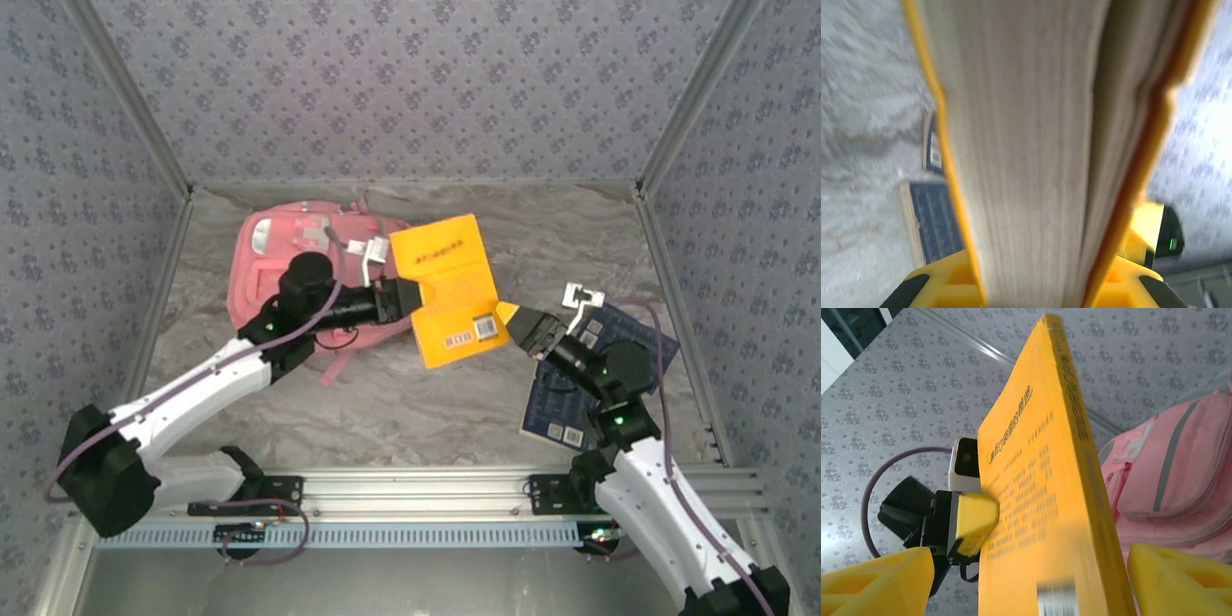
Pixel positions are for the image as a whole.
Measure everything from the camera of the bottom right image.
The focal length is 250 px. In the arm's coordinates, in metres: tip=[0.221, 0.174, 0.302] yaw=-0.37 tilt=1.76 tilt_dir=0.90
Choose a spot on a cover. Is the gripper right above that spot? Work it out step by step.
Cover: pixel (1046, 500)
Where the gripper would land: (1092, 594)
Offset right in the image ≈ 0.014 m (measured in the arm's xy plane; from this camera angle, the point appears left of the landing spot)
Offset up in the image ≈ 0.044 m
Image right, in the arm's axes = (cos(yaw), sin(yaw)) = (cos(-0.37), sin(-0.37)) = (0.932, -0.362)
Image up, in the arm's axes = (-sin(yaw), cos(yaw)) = (0.362, 0.932)
Move = offset right * image right + offset up * image up = 0.014 * (0.932, -0.362) + 0.044 * (0.362, 0.932) = (0.029, 0.036) m
New position = tip + move = (0.221, 0.174) + (0.029, 0.036) = (0.250, 0.210) m
Length of the move = sqrt(0.029^2 + 0.036^2) = 0.046 m
Lined up (within 0.02 m)? 0.046 >= 0.02, so no
